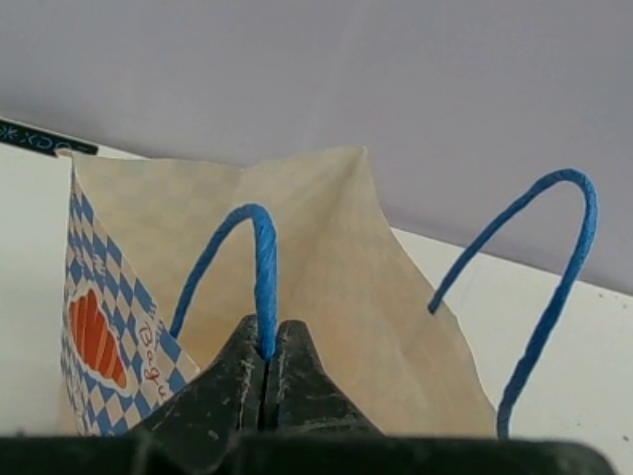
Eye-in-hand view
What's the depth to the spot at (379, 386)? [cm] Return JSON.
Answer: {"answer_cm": 32.1}
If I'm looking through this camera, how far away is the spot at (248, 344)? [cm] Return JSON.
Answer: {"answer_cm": 12.3}
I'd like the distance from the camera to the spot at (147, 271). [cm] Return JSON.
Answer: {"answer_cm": 33.1}
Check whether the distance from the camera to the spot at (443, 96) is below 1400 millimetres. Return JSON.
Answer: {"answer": true}
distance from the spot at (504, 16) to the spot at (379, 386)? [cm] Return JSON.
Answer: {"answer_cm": 39.0}
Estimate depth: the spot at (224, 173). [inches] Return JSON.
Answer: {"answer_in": 12.2}
